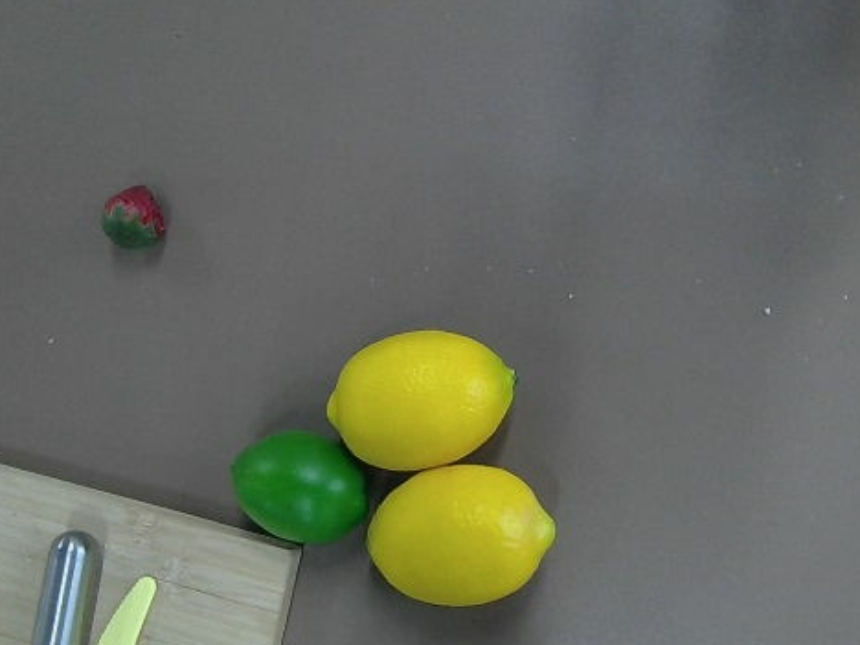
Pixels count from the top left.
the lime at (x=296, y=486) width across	65 mm
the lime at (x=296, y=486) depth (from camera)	407 mm
